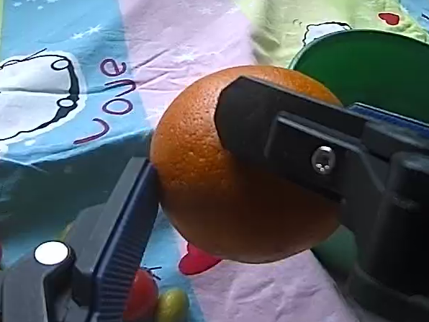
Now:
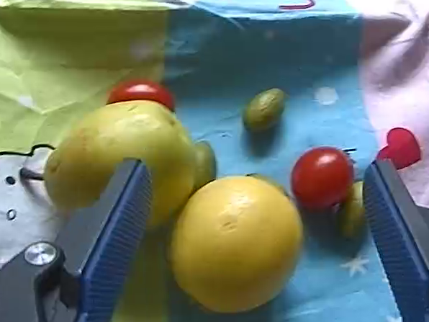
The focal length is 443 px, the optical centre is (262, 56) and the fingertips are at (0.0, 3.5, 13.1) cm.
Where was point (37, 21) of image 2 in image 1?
out of view
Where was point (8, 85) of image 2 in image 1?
out of view
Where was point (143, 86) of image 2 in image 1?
out of view
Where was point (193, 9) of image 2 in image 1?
[0, 162]
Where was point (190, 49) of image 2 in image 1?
[5, 197]
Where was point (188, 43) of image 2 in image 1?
[3, 192]
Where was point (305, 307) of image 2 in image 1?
out of view
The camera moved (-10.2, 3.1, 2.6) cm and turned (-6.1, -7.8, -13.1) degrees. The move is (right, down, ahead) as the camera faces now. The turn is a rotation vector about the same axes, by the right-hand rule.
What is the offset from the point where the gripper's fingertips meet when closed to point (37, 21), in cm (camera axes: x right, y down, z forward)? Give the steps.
In image 1: out of view, so can't triangulate
Depth ≈ 21.1 cm
Right of the camera ≈ -11.9 cm
Down from the camera ≈ -1.9 cm
Offset = (right, down, depth) - fingertips = (-11.9, -1.9, 21.1) - (0.0, 3.5, 13.1) = (-11.9, -5.4, 8.0) cm
If I closed now, would that point be between the fingertips? no
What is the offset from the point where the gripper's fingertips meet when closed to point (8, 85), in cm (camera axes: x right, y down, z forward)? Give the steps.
In image 1: out of view, so can't triangulate
Depth ≈ 19.0 cm
Right of the camera ≈ -12.4 cm
Down from the camera ≈ 1.4 cm
Offset = (right, down, depth) - fingertips = (-12.4, 1.4, 19.0) - (0.0, 3.5, 13.1) = (-12.4, -2.1, 5.9) cm
If I closed now, would that point be between the fingertips? no
